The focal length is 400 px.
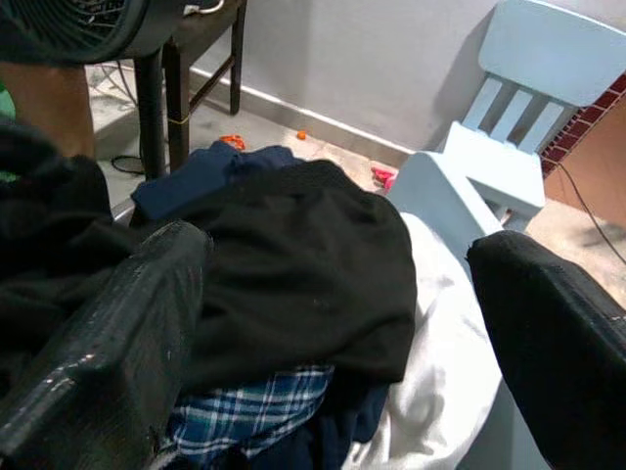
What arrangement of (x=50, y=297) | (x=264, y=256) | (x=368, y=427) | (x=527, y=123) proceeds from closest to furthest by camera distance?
(x=50, y=297)
(x=264, y=256)
(x=368, y=427)
(x=527, y=123)

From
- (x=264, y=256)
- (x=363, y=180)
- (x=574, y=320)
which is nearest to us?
(x=574, y=320)

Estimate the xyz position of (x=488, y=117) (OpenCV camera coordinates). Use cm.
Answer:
(53.5, -34.3, 119.7)

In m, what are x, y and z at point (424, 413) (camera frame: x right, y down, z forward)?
(0.077, 0.125, 0.270)

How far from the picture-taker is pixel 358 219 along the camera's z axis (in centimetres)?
30.7

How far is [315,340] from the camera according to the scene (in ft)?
0.67

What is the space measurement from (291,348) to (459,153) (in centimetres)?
104.1

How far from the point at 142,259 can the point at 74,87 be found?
70.5cm

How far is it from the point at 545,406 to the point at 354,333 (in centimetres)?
14.7

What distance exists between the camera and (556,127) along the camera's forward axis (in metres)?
1.16

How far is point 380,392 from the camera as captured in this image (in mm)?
276

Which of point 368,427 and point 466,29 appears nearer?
point 368,427

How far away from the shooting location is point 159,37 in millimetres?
474

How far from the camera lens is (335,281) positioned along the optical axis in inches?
9.11

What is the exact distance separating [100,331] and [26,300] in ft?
0.50

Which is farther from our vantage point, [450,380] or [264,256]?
[450,380]

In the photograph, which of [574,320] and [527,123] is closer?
[574,320]

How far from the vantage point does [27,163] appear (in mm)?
225

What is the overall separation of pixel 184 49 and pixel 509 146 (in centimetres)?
94.9

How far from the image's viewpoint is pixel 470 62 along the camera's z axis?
115.2 cm

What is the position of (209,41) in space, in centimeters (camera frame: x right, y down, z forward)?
(-25.5, -46.9, 98.3)

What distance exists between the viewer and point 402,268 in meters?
0.29

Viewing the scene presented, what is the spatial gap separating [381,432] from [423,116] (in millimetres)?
1193
